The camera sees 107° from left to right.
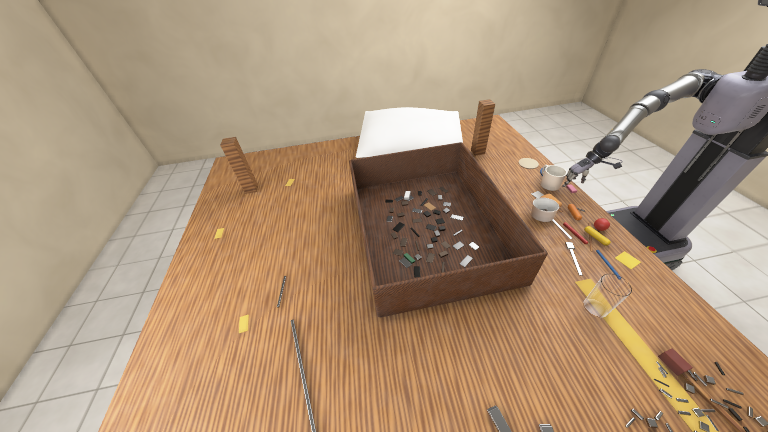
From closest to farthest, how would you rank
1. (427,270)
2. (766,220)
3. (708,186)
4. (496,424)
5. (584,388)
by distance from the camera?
(496,424) → (584,388) → (427,270) → (708,186) → (766,220)

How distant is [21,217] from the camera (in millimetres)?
1765

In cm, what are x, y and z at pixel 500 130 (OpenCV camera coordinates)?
(72.2, -53.0, 178.5)

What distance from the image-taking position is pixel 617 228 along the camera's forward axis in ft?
3.83

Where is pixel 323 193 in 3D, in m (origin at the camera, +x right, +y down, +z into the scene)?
(-0.305, -0.113, 1.451)

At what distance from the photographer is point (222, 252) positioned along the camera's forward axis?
3.973 feet

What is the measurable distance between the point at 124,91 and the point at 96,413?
2573mm

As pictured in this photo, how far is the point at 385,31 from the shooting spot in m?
2.67

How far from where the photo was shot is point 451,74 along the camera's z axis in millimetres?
3053

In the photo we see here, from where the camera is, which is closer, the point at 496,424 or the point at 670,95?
the point at 496,424

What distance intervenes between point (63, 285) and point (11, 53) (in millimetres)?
1549

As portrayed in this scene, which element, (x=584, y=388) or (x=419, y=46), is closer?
(x=584, y=388)

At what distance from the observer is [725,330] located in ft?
2.82

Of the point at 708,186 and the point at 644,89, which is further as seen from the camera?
the point at 644,89

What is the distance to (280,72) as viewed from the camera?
107.69 inches

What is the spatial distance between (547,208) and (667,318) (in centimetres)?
53.0

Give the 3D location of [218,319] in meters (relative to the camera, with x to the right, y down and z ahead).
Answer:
(-0.570, 0.356, 0.992)

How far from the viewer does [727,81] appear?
1.17 m

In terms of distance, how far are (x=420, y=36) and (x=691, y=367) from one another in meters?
2.94

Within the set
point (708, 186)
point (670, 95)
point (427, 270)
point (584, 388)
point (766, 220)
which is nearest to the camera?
point (584, 388)

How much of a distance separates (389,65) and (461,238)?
2352 mm

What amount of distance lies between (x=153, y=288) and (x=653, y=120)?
4.51 metres

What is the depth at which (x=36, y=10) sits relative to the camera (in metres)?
2.09
